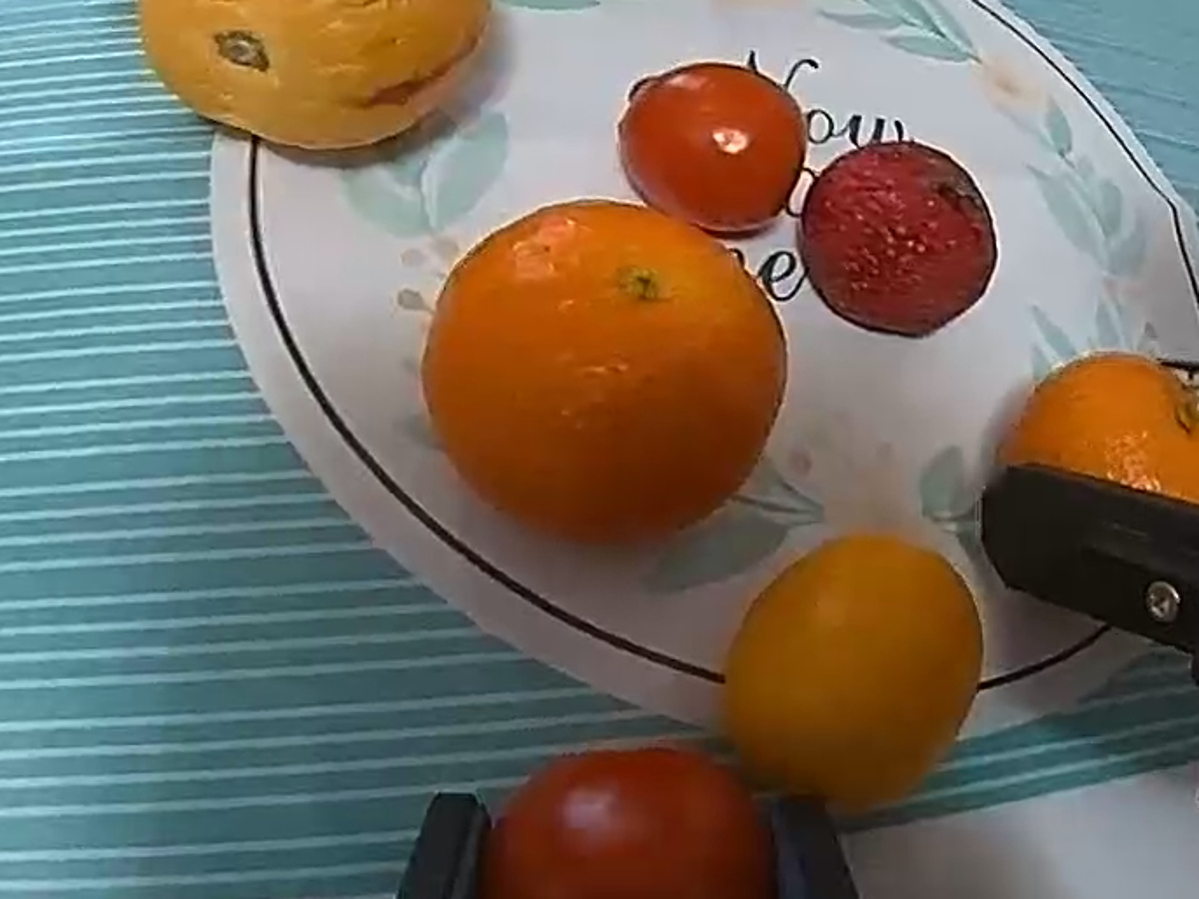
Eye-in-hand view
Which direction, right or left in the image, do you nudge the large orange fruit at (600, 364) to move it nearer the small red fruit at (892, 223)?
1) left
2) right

2

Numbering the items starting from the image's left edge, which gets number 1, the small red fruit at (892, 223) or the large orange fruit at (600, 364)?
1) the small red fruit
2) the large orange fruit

2

